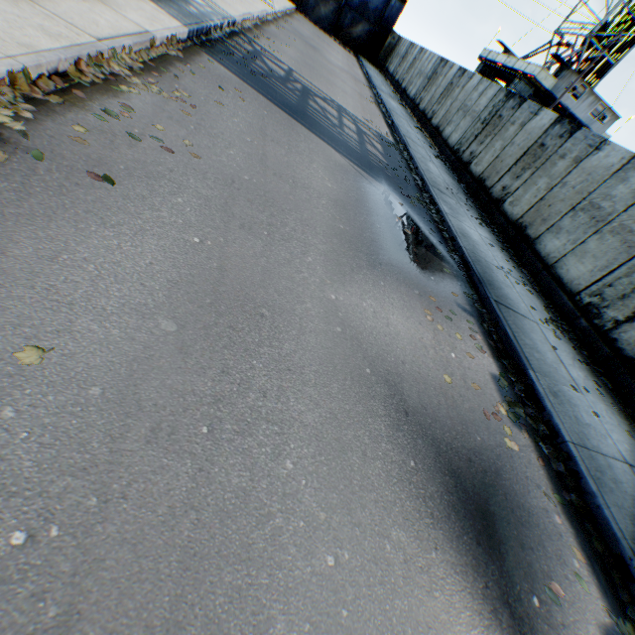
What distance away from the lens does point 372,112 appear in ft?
49.8

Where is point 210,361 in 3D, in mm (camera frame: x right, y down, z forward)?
(-863, 357, 2570)

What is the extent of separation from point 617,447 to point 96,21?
10726mm

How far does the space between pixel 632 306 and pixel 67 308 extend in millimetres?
9546

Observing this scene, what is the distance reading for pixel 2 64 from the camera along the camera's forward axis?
3.27 m

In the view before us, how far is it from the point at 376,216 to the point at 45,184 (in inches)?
209

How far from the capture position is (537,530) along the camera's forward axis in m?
3.24

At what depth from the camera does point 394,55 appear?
3288 cm

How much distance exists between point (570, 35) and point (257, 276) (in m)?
42.4

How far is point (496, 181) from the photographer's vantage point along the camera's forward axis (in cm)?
1192

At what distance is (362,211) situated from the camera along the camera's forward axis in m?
6.36

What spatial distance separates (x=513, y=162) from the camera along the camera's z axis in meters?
11.5

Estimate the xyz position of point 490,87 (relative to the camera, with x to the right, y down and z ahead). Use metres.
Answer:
(7.97, -10.57, 14.62)

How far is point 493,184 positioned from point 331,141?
7.22 m

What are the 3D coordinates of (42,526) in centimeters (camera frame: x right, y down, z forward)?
(-134, 102, 155)

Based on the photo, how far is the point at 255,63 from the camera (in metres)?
9.55

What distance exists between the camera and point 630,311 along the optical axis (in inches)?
264

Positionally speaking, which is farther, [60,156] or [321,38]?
[321,38]

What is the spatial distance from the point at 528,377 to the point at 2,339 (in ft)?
20.3

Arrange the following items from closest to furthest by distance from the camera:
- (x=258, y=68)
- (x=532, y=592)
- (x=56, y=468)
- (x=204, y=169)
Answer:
1. (x=56, y=468)
2. (x=532, y=592)
3. (x=204, y=169)
4. (x=258, y=68)

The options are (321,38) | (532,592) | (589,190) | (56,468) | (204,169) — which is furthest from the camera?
(321,38)

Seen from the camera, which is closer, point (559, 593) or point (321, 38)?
point (559, 593)

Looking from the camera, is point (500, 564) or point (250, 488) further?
point (500, 564)
